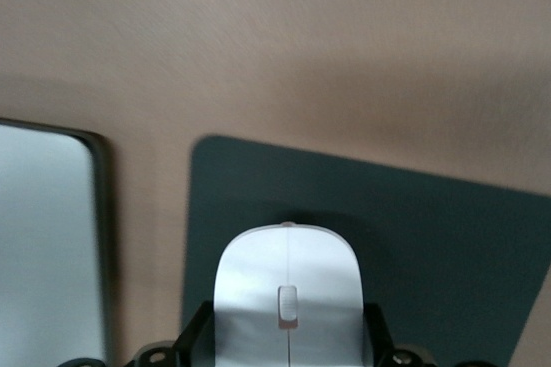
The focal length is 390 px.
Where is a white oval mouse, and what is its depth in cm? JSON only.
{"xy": [287, 294], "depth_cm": 14.3}
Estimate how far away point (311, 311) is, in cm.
14.3
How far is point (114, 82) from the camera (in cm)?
16.7
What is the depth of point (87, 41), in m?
0.162
